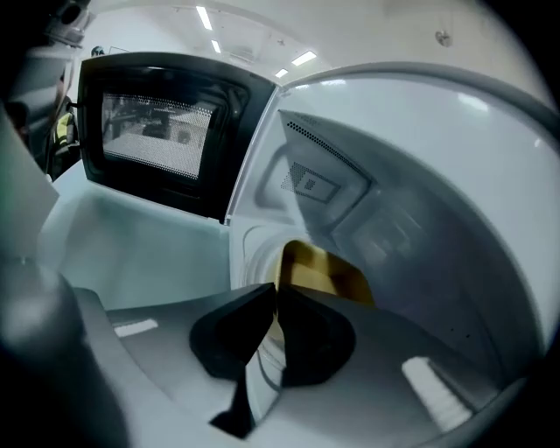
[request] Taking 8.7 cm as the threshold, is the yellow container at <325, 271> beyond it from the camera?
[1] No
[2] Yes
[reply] [2]
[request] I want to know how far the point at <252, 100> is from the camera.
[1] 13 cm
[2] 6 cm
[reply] [1]
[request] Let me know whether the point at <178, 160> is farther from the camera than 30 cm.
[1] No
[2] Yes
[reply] [1]
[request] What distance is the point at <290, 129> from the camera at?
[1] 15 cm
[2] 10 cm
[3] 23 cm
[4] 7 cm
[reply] [1]
